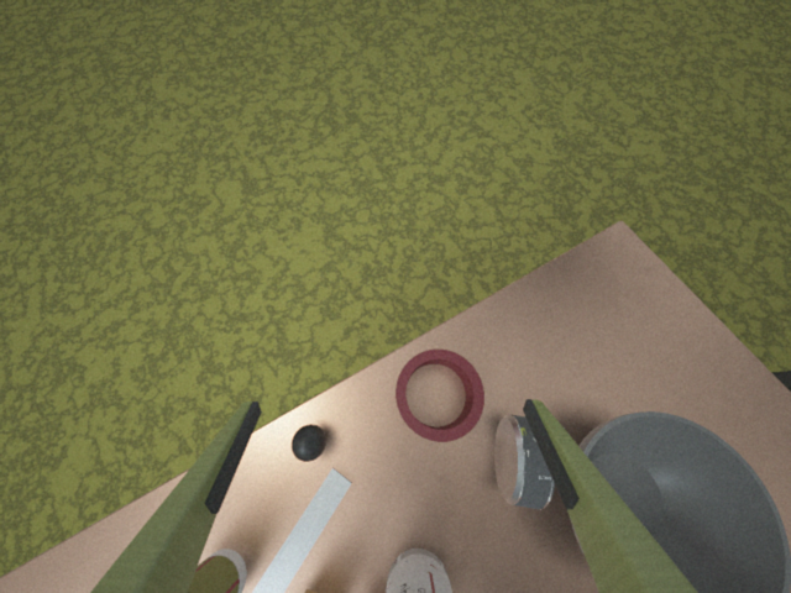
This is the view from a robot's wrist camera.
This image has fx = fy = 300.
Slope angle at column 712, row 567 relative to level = 57 degrees
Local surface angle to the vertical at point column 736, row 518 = 26 degrees
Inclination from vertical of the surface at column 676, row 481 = 43 degrees
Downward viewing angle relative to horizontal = 70 degrees
